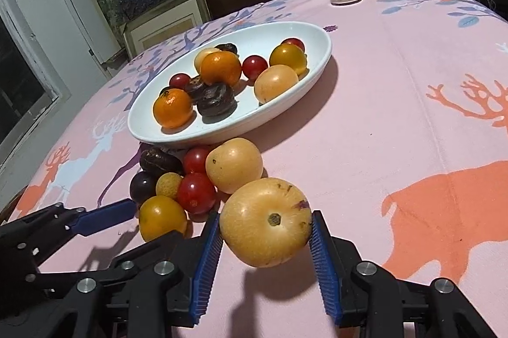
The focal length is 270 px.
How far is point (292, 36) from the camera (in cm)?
33.7
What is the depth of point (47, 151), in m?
1.07
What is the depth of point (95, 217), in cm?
16.8
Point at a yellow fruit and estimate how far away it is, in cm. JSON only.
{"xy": [267, 222], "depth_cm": 10.7}
